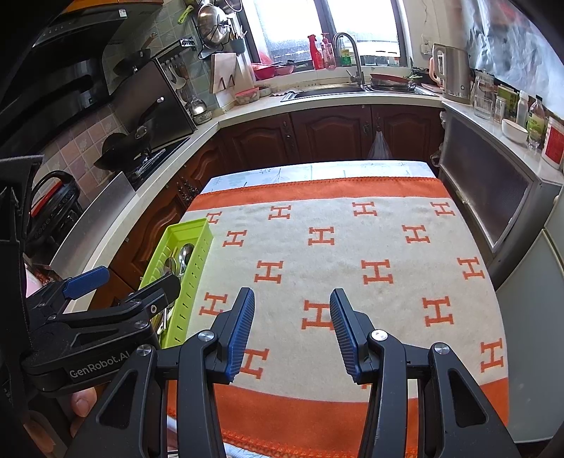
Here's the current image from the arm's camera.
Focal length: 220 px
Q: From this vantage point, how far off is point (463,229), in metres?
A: 0.324 m
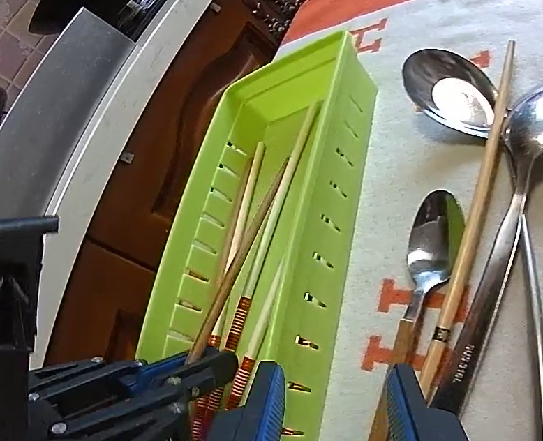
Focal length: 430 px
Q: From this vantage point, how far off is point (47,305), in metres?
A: 0.355 m
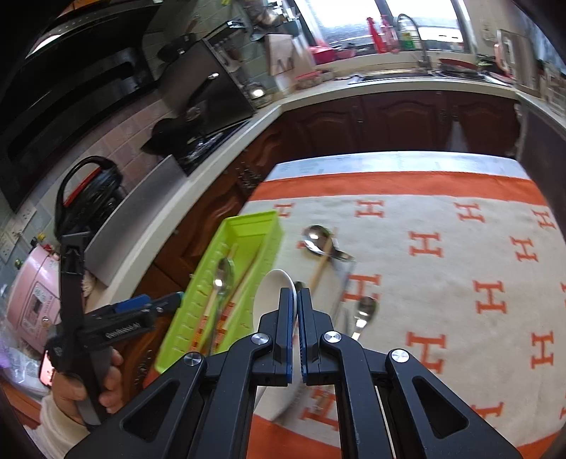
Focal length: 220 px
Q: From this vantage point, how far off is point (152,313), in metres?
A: 0.172 m
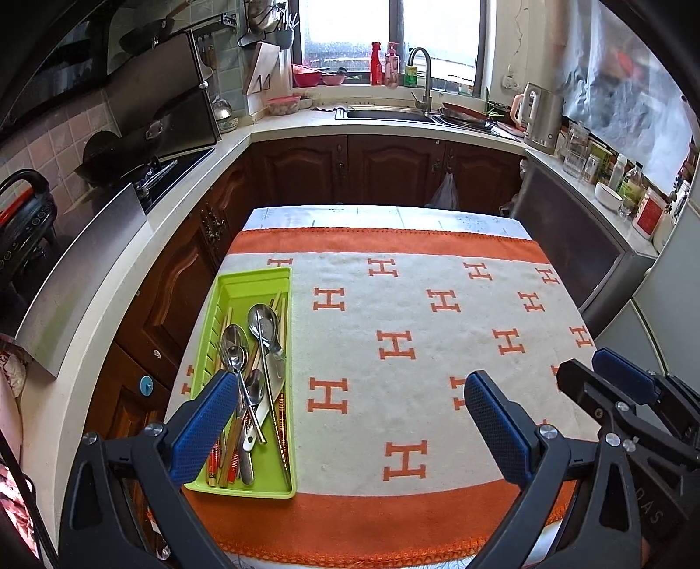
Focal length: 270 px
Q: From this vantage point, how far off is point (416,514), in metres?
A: 0.207 m
